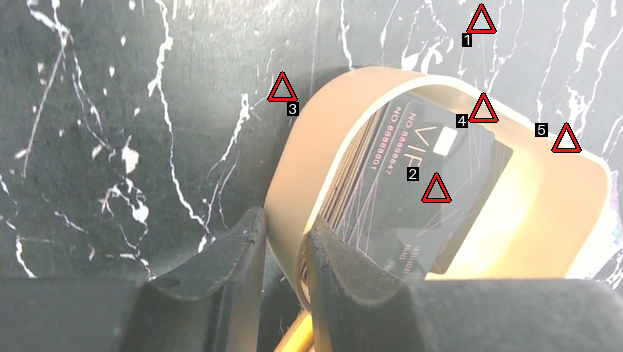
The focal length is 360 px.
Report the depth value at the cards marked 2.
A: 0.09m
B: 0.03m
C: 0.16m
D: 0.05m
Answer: C
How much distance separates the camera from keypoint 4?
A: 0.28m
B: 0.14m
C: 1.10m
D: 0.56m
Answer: B
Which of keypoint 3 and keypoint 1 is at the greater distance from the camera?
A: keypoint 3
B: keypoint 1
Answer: B
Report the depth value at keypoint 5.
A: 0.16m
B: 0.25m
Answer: B
